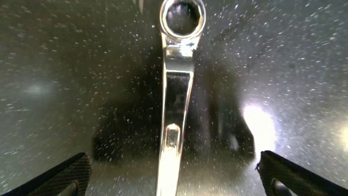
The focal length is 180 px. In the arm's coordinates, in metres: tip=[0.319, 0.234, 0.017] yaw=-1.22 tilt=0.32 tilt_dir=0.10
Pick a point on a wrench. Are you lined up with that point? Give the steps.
Wrench: pixel (176, 98)
Going straight down, the gripper lands at: (170, 158)
Error right in the image ~ 0.003 m
Error up in the image ~ 0.035 m
Image right, in the arm's axes = (cos(yaw), sin(yaw)) = (cos(-1.22), sin(-1.22)) = (0.344, -0.939)
Image up, in the arm's axes = (-sin(yaw), cos(yaw)) = (0.939, 0.344)
Move = error right * image right + error up * image up = 0.003 * (0.344, -0.939) + 0.035 * (0.939, 0.344) = (0.034, 0.009) m
New position = tip + move = (0.319, 0.234) + (0.034, 0.009) = (0.353, 0.243) m
Distance to move = sqrt(0.034**2 + 0.009**2) = 0.035 m
Lined up (within 0.02 m)? 0.035 >= 0.02, so no
